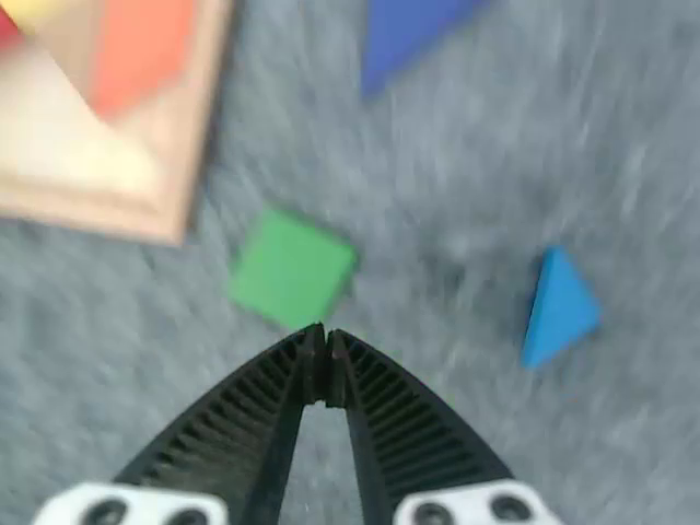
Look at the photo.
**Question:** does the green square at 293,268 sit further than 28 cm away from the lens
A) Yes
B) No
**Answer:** B

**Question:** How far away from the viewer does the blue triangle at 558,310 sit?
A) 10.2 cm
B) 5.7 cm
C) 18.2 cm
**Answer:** C

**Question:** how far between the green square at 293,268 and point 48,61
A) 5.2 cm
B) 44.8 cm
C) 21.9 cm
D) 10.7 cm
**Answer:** D

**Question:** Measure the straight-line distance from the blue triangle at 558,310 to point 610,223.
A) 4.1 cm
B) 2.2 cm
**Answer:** A

